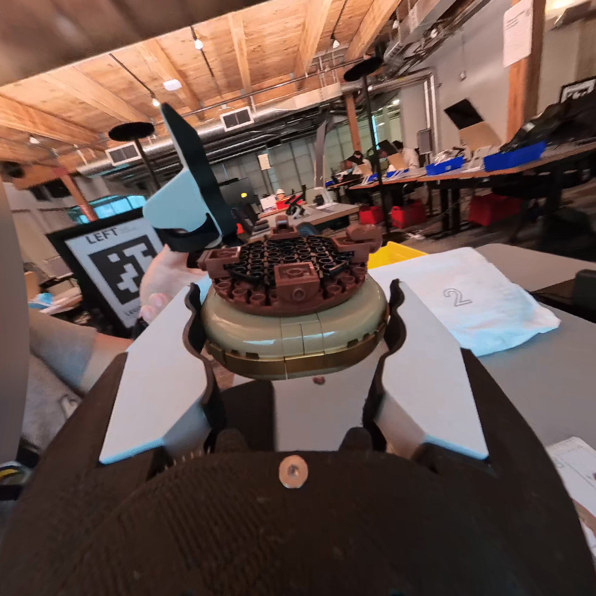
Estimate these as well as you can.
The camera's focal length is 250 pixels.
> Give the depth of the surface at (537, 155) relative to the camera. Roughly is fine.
67 inches
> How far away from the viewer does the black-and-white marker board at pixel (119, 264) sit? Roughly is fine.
27 inches
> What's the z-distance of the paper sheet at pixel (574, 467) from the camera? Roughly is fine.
9 inches
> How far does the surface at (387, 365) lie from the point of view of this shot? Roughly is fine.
3 inches
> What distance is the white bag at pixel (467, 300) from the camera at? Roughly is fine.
16 inches
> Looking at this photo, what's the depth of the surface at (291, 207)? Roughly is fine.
85 inches
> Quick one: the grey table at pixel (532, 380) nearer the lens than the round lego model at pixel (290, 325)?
No
